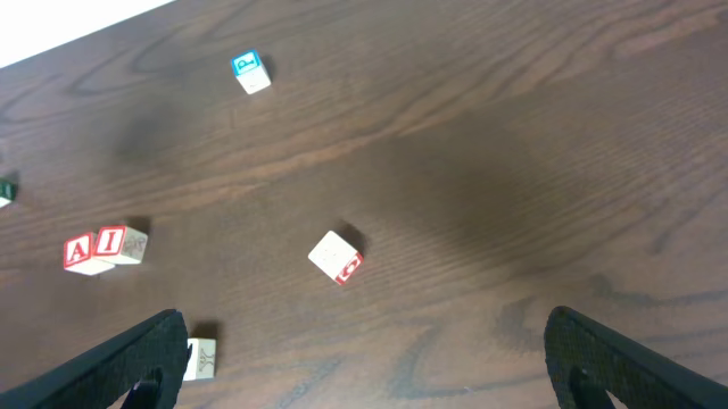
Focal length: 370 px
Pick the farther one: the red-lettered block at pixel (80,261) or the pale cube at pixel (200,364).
the red-lettered block
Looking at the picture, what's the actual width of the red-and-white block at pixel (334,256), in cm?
roughly 3.8 cm
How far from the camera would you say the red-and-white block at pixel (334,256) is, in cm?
roughly 30.0 cm
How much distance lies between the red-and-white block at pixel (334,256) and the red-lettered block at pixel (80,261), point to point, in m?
roughly 0.248 m
